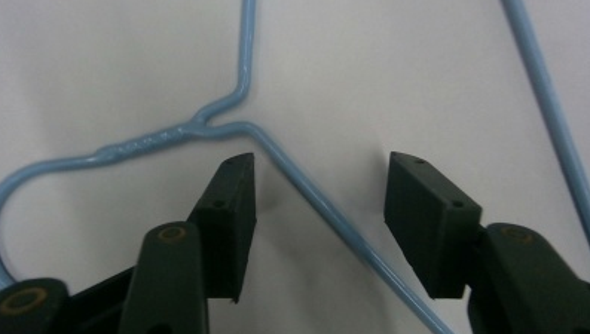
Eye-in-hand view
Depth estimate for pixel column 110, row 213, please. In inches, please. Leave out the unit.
4
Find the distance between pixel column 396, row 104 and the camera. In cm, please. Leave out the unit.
11
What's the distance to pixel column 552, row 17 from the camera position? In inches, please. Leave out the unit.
4
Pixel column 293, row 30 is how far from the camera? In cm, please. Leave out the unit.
11
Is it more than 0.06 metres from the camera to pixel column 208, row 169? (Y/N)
Y.
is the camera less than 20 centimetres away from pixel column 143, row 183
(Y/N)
Y.
